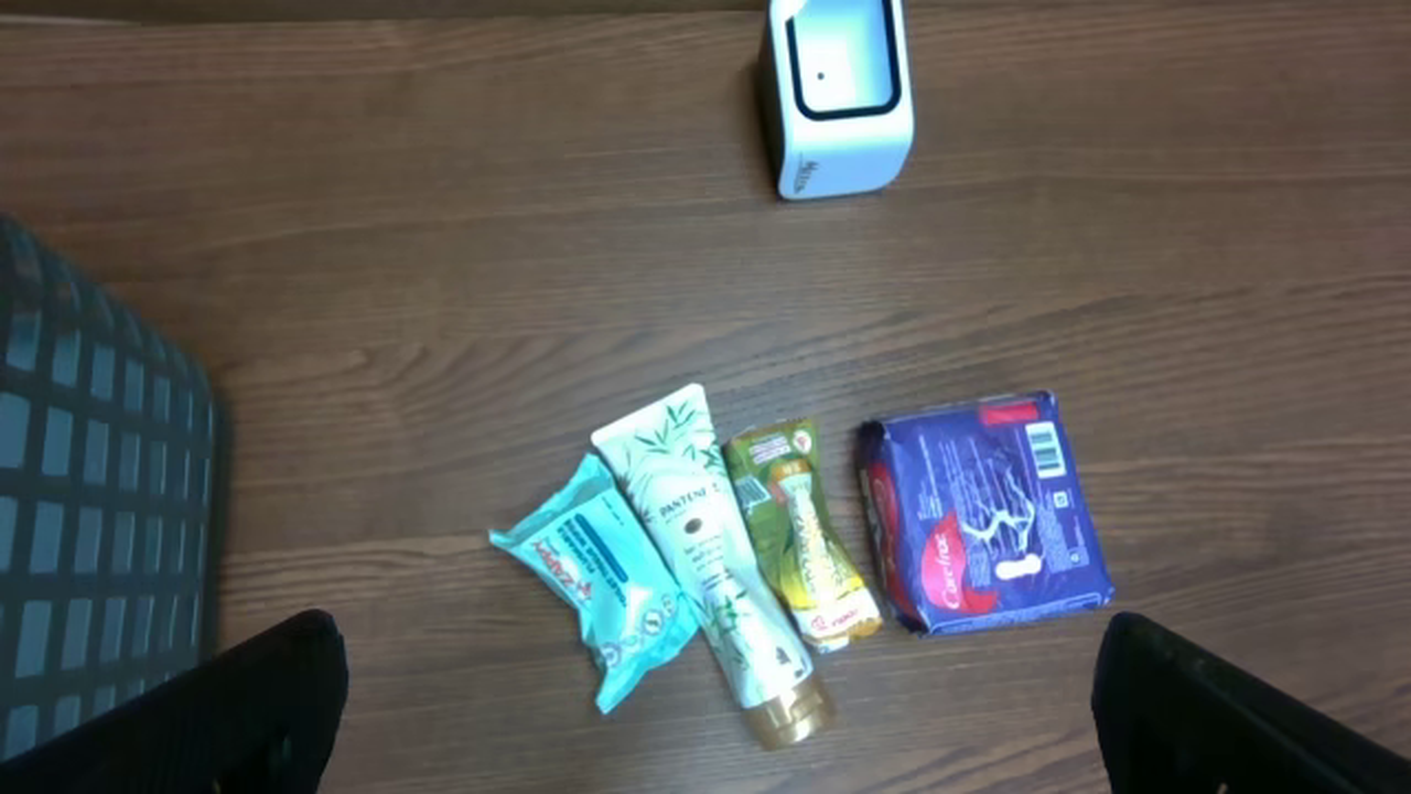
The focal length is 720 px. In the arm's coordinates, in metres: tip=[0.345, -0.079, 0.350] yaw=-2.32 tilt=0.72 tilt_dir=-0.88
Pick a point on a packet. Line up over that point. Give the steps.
Packet: at (580, 541)
Where the gripper would land: (637, 604)
Gap right in the picture: about -0.034 m
Gap up in the picture: about 0.035 m
Picture right, in the arm's axes = (cos(yaw), sin(yaw)) = (cos(-2.32), sin(-2.32)) = (-0.681, -0.732)
Picture up, in the arm's axes = (-sin(yaw), cos(yaw)) = (0.732, -0.681)
Move = gap right * picture right + gap up * picture up = -0.034 * (-0.681, -0.732) + 0.035 * (0.732, -0.681) = (0.049, 0.001) m
Goal = tip + move = (0.345, -0.079) + (0.049, 0.001) = (0.394, -0.078) m
Length of the move = sqrt(0.049^2 + 0.001^2) = 0.049 m
Lined up to begin with (within 0.02 m)? 0.049 >= 0.02, so no
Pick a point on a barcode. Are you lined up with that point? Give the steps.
Barcode: at (1046, 451)
Where the gripper would land: (637, 604)
Gap right in the picture: about 0.240 m
Gap up in the picture: about 0.091 m
Picture right, in the arm's axes = (cos(yaw), sin(yaw)) = (cos(-2.32), sin(-2.32)) = (-0.681, -0.732)
Picture up, in the arm's axes = (-sin(yaw), cos(yaw)) = (0.732, -0.681)
Move = gap right * picture right + gap up * picture up = 0.240 * (-0.681, -0.732) + 0.091 * (0.732, -0.681) = (-0.097, -0.238) m
Goal = tip + move = (0.345, -0.079) + (-0.097, -0.238) = (0.248, -0.317) m
Length of the move = sqrt((-0.097)^2 + (-0.238)^2) = 0.257 m
Lined up (within 0.02 m)? 0.257 >= 0.02, so no
